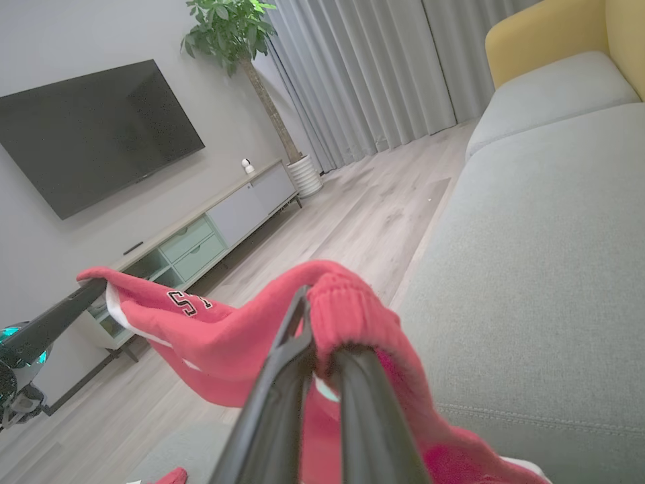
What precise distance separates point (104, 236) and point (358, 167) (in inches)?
97.58

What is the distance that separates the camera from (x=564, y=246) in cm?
56.1

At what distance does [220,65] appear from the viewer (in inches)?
123.25

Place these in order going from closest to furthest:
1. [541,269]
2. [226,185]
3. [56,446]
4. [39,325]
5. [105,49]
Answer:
[39,325], [541,269], [56,446], [105,49], [226,185]

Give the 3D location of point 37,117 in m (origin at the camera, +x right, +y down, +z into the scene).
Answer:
(-1.647, -0.722, 1.903)

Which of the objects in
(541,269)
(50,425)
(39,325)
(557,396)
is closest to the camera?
(39,325)

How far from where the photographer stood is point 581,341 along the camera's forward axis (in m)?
0.403

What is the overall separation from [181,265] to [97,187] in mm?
718

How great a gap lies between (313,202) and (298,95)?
139.6cm

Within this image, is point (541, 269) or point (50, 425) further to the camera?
point (50, 425)

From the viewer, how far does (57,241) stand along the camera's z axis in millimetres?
1949

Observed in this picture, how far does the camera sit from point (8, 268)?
5.726 feet

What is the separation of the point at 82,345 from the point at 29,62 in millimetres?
1722

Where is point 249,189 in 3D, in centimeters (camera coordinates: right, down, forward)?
(-59.0, -41.8, 272.2)

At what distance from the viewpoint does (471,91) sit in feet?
10.089

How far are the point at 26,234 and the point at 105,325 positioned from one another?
691 mm

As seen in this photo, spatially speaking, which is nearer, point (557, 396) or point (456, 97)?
point (557, 396)

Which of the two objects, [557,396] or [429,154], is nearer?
[557,396]

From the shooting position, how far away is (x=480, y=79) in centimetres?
299.6

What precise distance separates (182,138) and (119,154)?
527 millimetres

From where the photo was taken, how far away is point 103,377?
1.894 metres

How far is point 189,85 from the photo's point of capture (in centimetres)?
284.6

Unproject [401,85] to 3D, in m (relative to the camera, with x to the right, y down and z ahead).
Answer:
(0.755, -1.496, 3.288)
